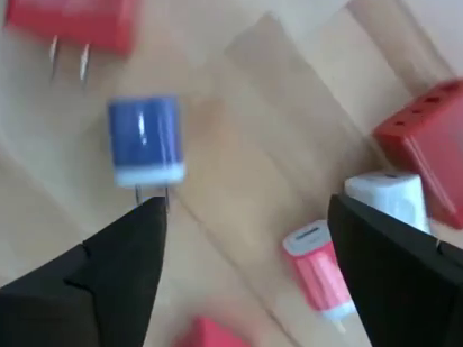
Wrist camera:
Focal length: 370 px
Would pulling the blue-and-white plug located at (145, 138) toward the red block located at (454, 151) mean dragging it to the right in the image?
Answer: Yes
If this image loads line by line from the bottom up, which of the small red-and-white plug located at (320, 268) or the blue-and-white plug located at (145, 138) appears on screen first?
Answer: The small red-and-white plug
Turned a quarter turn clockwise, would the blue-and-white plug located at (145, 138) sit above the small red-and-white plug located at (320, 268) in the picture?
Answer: Yes
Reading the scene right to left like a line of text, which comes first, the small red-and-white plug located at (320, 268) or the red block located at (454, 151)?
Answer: The red block
